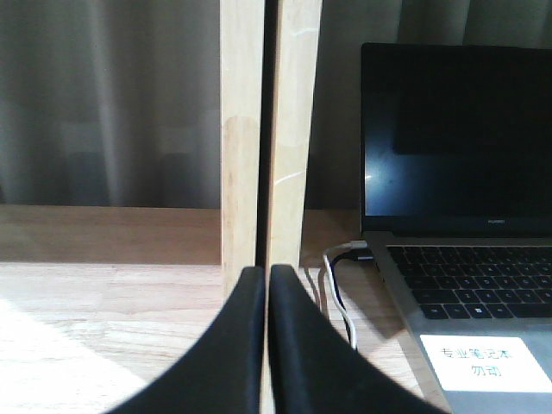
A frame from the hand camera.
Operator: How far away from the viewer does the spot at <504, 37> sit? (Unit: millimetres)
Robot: 523
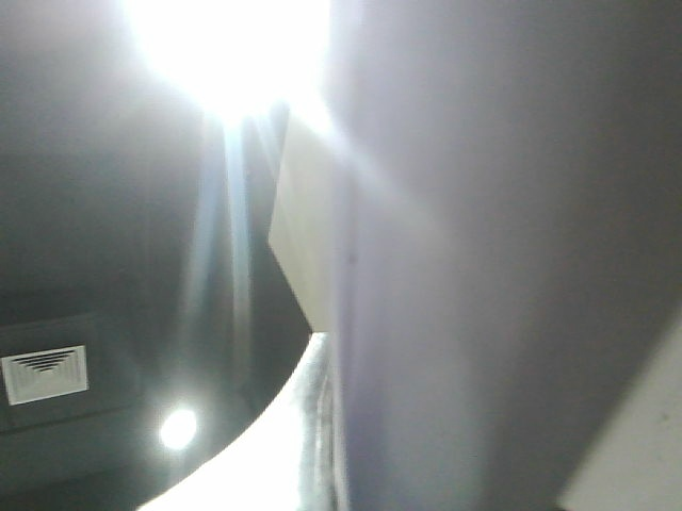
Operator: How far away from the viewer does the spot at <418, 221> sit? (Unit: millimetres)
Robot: 75
